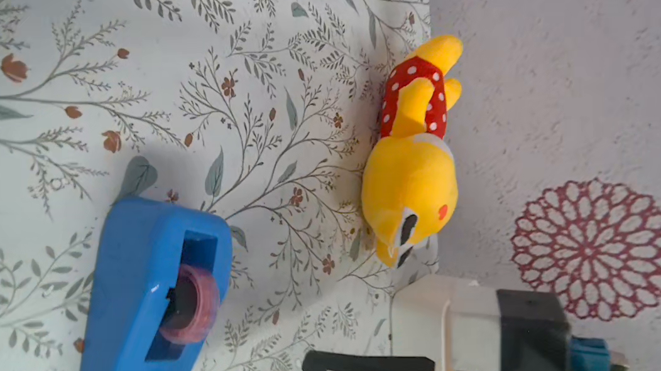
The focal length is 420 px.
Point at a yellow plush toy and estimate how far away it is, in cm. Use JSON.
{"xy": [409, 182], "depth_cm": 36.6}
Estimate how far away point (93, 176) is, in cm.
22.3
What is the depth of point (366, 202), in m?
0.400
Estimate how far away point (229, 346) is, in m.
0.294
